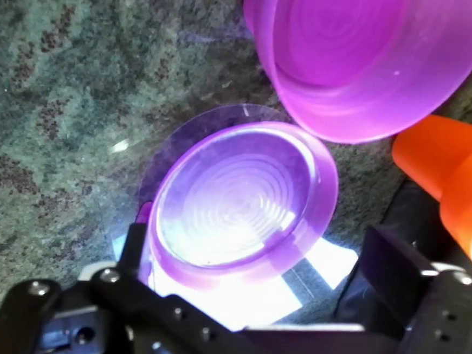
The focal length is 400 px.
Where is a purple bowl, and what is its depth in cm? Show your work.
Position in the image: (245, 204)
Edge pixels: (149, 218), (337, 188)
Span in pixels = sqrt((337 - 149)**2 + (218 - 188)**2) = 190 px
Actual span ~ 17.9 cm
Depth = focal length * actual span / span in pixels = 400 * 17.9 / 190 = 37.7 cm
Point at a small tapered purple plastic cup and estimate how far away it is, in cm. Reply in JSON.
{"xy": [368, 60], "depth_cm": 23.3}
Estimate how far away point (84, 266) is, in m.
0.37
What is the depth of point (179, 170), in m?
0.34
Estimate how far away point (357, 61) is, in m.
0.23
